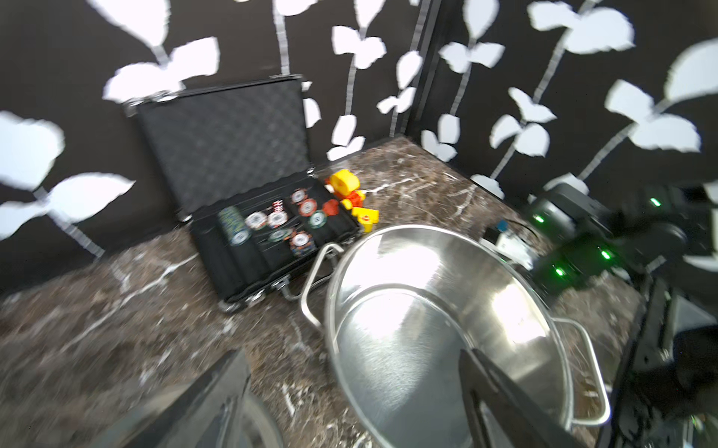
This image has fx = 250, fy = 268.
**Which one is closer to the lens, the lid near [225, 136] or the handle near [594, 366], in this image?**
handle

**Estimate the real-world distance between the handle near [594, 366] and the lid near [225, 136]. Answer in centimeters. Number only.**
60.1

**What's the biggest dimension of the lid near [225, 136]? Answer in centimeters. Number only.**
27.9

